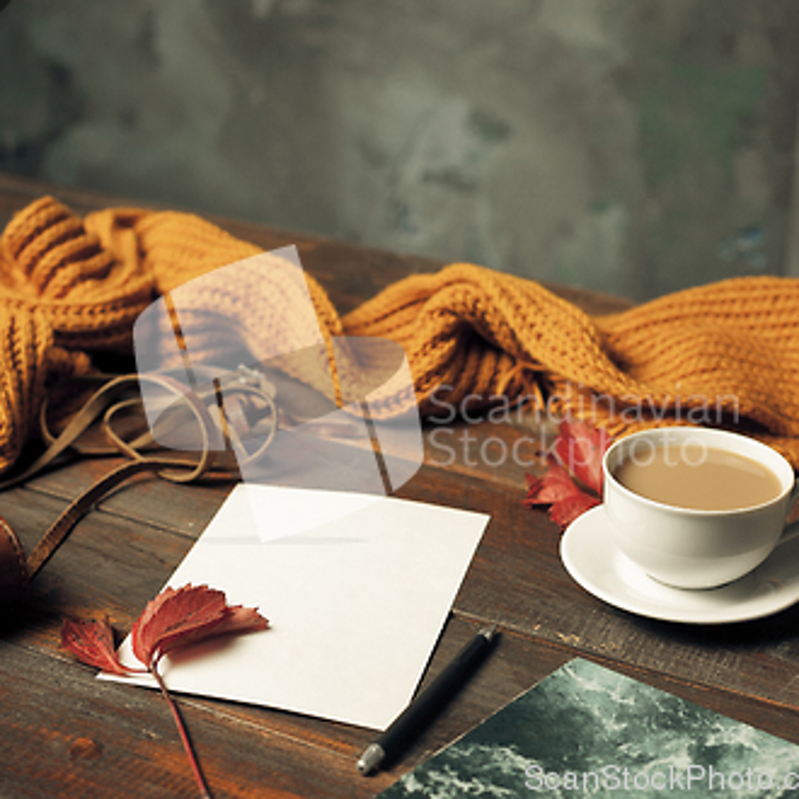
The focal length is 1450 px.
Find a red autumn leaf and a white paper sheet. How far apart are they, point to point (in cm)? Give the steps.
Red autumn leaf: pixel (187, 621), depth: about 78.4 cm
White paper sheet: pixel (325, 601), depth: about 82.6 cm
Offset across the image: about 7.2 cm
Depth offset = 82.6 - 78.4 = 4.2 cm
Distance = sqrt(offset across the image^2 + depth offset^2) = sqrt(7.2^2 + 4.2^2) = 8.3 cm
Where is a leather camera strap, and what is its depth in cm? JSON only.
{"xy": [136, 446], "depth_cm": 98.0}
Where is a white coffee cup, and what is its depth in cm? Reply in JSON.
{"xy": [696, 529], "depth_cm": 77.0}
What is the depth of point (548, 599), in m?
0.830
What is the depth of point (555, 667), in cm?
77.3
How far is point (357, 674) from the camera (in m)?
0.768
